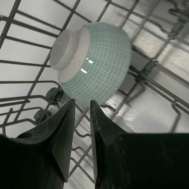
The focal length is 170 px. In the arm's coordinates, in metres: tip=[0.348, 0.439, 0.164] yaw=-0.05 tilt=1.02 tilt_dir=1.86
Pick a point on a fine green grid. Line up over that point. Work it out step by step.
Fine green grid: pixel (93, 65)
Spot straight below the gripper: (105, 100)
Gap right in the picture ≈ -0.004 m
Gap up in the picture ≈ 0.037 m
Picture right, in the arm's axes = (cos(yaw), sin(yaw)) = (cos(-0.05), sin(-0.05)) = (0.999, -0.050)
Picture up, in the arm's axes = (-sin(yaw), cos(yaw)) = (0.050, 0.999)
Move = gap right × picture right + gap up × picture up = -0.004 × (0.999, -0.050) + 0.037 × (0.050, 0.999) = (-0.002, 0.037) m
Target = tip + move = (0.348, 0.439) + (-0.002, 0.037) = (0.346, 0.476) m
Distance to move = √((-0.002)² + 0.037²) = 0.037 m
Lined up to begin with (within 0.02 m)? 0.037 ≥ 0.02, so no
